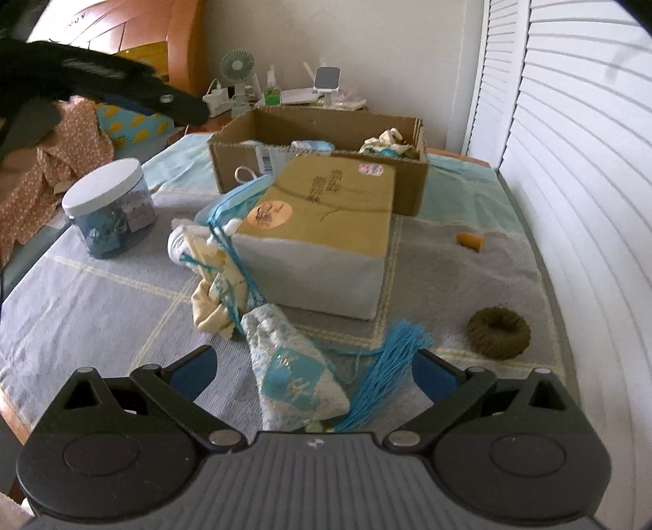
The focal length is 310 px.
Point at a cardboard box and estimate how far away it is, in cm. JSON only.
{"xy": [313, 241], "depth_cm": 17.5}
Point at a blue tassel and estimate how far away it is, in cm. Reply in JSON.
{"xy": [406, 337], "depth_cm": 19.0}
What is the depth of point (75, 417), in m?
0.047
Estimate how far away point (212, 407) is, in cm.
16.1
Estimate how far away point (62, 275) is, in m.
0.249
